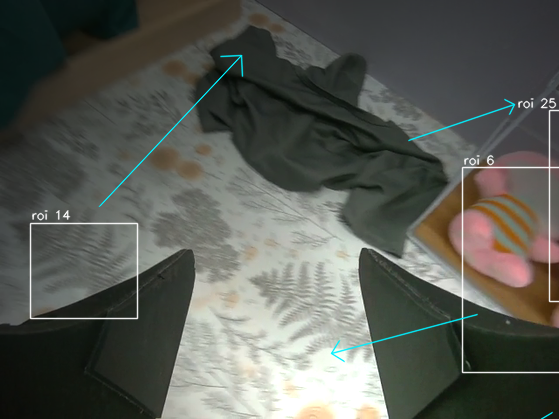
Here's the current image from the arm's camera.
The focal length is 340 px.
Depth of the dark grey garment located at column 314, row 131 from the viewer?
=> 48.8 centimetres
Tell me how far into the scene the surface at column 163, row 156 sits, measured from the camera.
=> 46.3 centimetres
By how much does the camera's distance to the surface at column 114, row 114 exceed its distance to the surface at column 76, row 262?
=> 10.7 centimetres
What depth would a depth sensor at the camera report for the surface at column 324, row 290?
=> 39.7 centimetres
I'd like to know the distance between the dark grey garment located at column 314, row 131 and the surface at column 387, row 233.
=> 17.5 centimetres
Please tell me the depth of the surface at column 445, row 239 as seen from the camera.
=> 43.2 centimetres
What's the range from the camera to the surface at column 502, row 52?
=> 44.8 centimetres
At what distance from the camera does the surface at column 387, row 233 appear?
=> 43.1 centimetres
